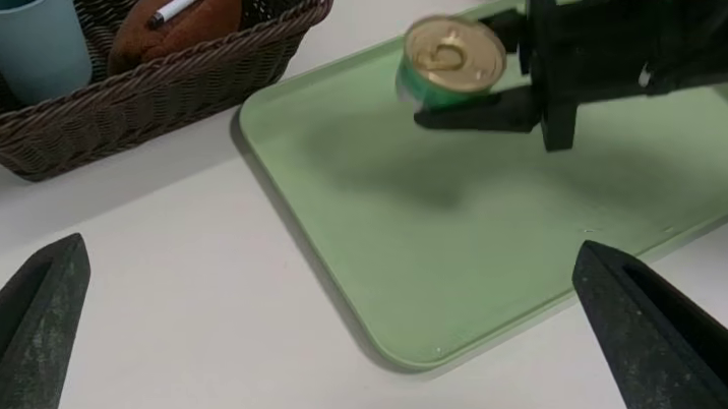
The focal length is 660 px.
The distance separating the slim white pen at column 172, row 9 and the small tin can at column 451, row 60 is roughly 20.2 cm.
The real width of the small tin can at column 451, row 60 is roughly 6.7 cm.
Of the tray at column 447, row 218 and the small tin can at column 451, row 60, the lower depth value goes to the small tin can.
